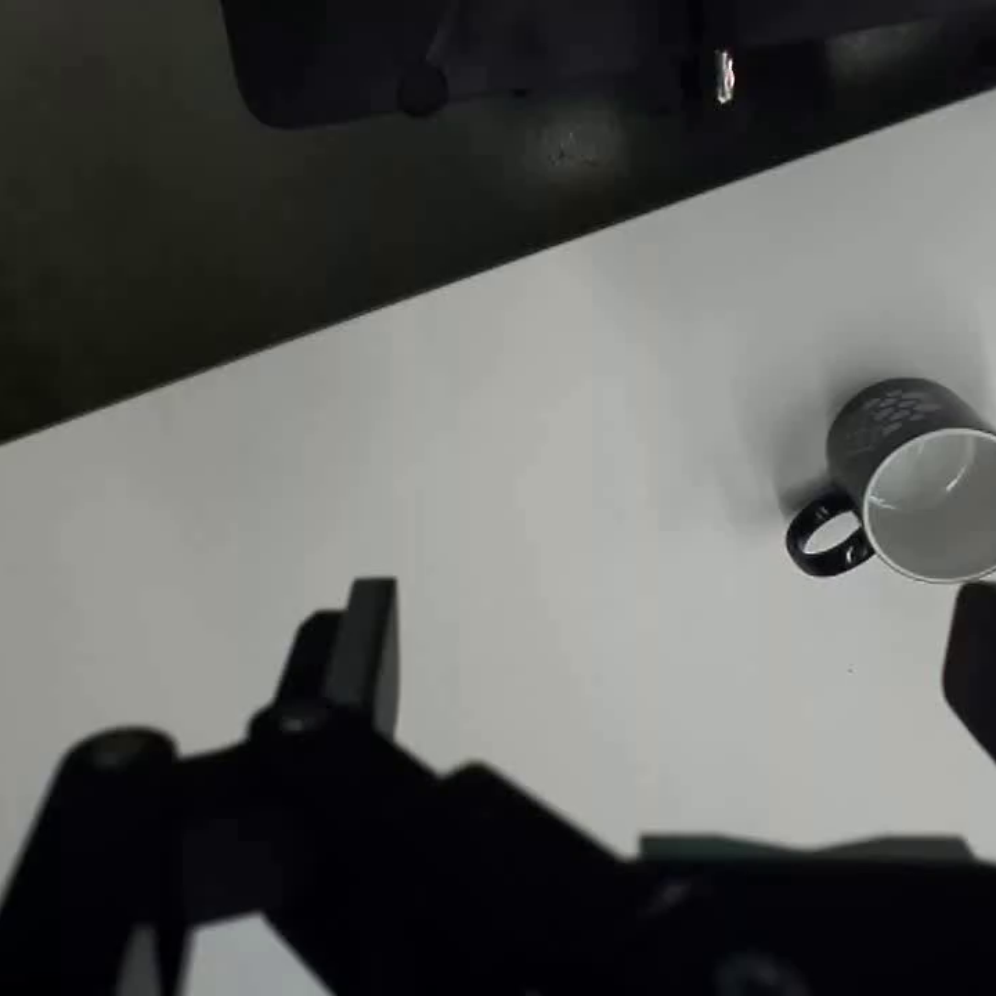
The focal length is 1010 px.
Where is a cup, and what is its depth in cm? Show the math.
Position in the image: (933, 479)
Edges: (910, 575), (921, 379)
Size in pixels = √((921 - 910)² + (575 - 379)²) = 196 px
Physical size ≈ 10.9 cm
Distance = focal length × physical size / size in pixels = 1010 × 10.9 / 196 = 56.2 cm
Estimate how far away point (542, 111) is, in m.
1.334
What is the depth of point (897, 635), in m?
0.637
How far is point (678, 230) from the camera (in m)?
0.580
